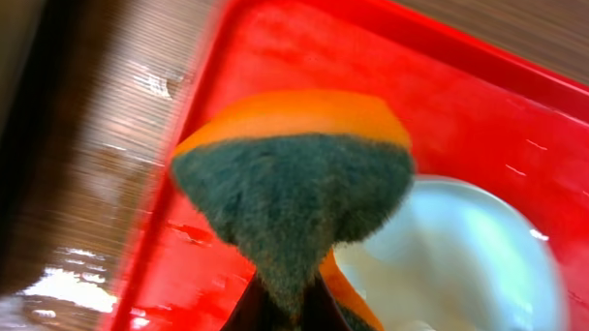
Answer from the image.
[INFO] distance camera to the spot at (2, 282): 19.2 centimeters
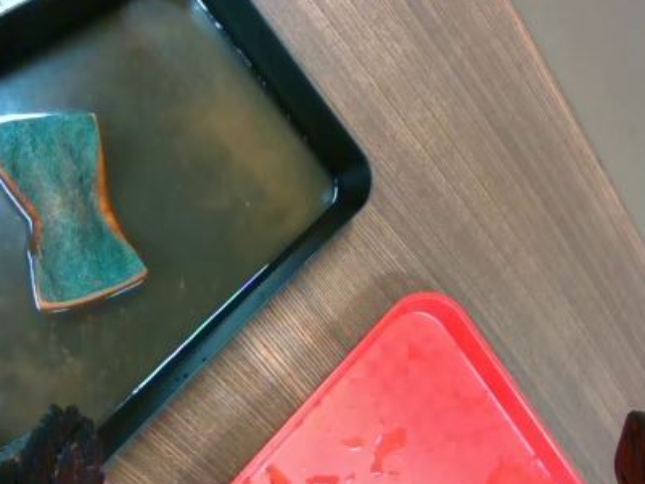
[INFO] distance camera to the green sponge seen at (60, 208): 25.8 centimeters
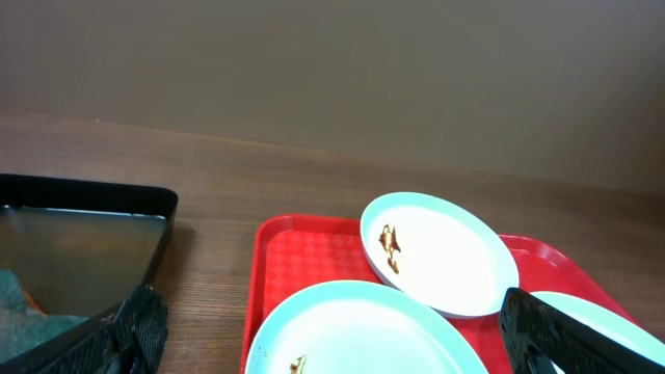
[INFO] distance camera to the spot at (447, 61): 57.3 centimeters
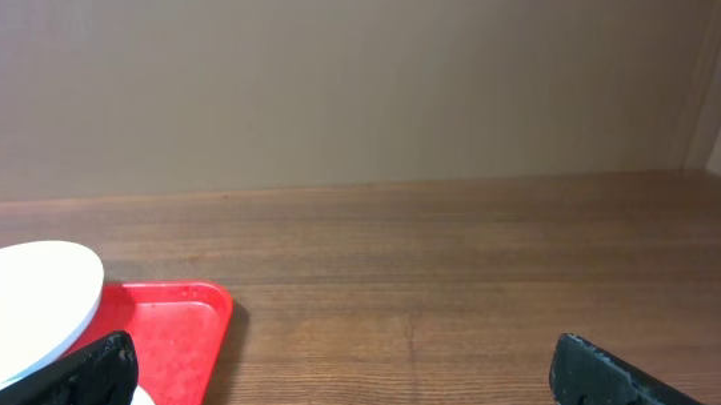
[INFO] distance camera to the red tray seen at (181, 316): 37.8 centimeters
